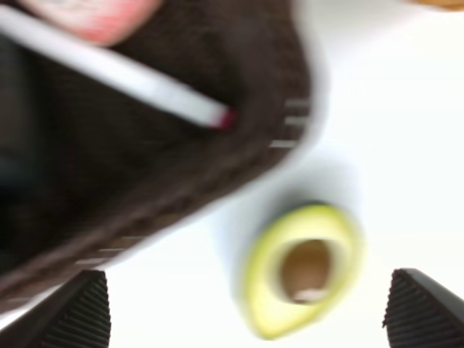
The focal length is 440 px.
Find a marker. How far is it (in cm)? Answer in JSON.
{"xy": [123, 74], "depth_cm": 24.2}
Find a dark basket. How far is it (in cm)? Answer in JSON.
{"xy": [131, 168], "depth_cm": 25.5}
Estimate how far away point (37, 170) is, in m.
0.252
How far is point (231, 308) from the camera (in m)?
0.291
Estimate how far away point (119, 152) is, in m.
0.255
